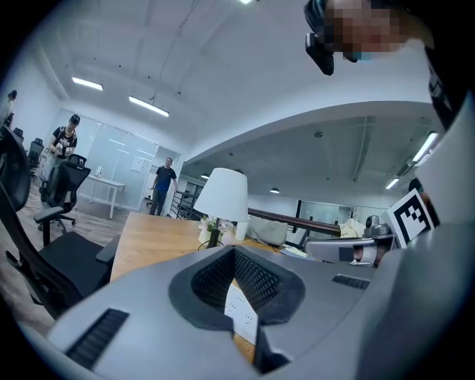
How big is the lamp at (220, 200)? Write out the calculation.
True span ≈ 17.2 cm
Edges: (220, 168), (220, 218)
Apparent span = 218 − 168 = 50 px
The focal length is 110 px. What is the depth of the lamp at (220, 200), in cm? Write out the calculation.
Distance = focal length × true span / apparent span = 110 × 17.2 / 50 = 37.8 cm
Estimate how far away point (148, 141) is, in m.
3.024
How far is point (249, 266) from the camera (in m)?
0.076
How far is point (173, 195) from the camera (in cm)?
400.5
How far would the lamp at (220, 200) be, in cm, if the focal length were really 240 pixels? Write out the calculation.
Distance = focal length × true span / apparent span = 240 × 17.2 / 50 = 82.6 cm
